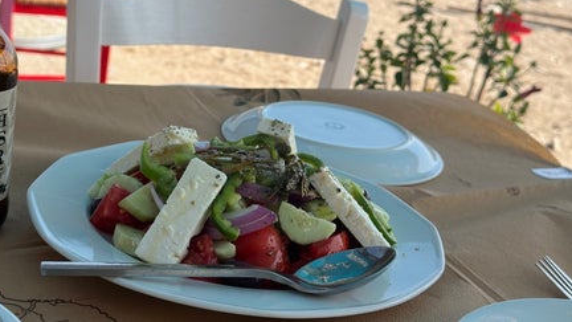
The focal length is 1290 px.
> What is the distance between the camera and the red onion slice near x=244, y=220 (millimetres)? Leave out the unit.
739
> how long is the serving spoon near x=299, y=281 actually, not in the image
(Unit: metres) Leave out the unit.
0.200
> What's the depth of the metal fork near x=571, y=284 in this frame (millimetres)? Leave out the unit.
823
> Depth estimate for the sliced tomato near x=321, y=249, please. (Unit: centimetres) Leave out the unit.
75.1
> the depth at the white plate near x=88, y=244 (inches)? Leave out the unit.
29.0
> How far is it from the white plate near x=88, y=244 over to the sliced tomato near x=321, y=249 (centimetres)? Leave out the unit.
13.5
